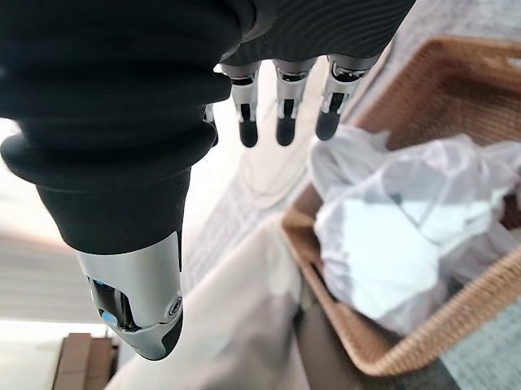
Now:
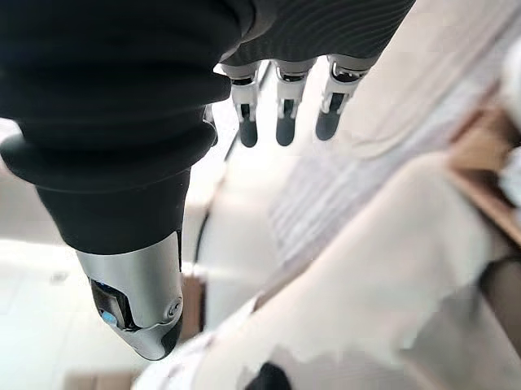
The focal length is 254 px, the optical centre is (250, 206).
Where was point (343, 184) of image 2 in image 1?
[245, 232]
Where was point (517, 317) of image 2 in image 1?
[316, 356]
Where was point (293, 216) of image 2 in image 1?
[206, 262]
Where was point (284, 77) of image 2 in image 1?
on the gripper
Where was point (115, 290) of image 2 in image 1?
on the gripper
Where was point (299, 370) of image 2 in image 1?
out of view
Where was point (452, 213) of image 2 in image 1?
[281, 264]
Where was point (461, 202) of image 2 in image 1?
[290, 254]
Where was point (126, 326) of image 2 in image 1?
on the gripper
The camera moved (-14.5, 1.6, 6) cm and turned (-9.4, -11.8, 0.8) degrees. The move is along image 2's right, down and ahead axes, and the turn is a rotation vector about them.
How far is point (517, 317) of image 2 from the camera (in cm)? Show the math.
In image 1: (316, 356)
Lens distortion: small
Without the rotation = (316, 356) rotated by (9.4, 11.8, -0.8) degrees = (370, 312)
Parallax in x = 370 − 517 = -147 px
Pixels from centre = 370 − 250 = 120 px
Depth = (focal length × move right − pixels from centre × move ahead) ÷ parallax = (254 × (-14.5) − 120 × 6) ÷ (-147) = (-3683 − 720) ÷ (-147) = -4403 ÷ (-147) = 30.0 cm
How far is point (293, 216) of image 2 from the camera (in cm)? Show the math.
In image 1: (206, 262)
Lens distortion: small
Without the rotation = (206, 262) rotated by (9.4, 11.8, -0.8) degrees = (260, 219)
Parallax in x = 260 − 293 = -33 px
Pixels from centre = 260 − 250 = 10 px
Depth = (focal length × move right − pixels from centre × move ahead) ÷ parallax = (254 × (-14.5) − 10 × 6) ÷ (-33) = (-3683 − 60) ÷ (-33) = -3743 ÷ (-33) = 113.4 cm
